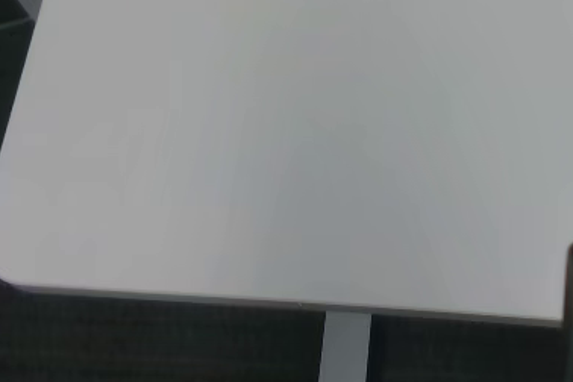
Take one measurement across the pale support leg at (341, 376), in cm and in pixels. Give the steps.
Physical size ≈ 6.5 cm
Edges: (320, 375), (365, 379)
Apparent size = √((365 − 320)² + (379 − 375)²) = 45 px
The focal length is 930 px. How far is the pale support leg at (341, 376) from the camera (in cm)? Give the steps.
Distance = focal length × physical size / apparent size = 930 × 6.5 / 45 = 134.3 cm
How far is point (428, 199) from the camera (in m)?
0.497
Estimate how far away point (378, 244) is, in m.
0.488
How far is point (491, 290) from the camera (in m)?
0.475
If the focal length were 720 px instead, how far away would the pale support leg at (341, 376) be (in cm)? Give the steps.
Distance = focal length × physical size / apparent size = 720 × 6.5 / 45 = 104.0 cm
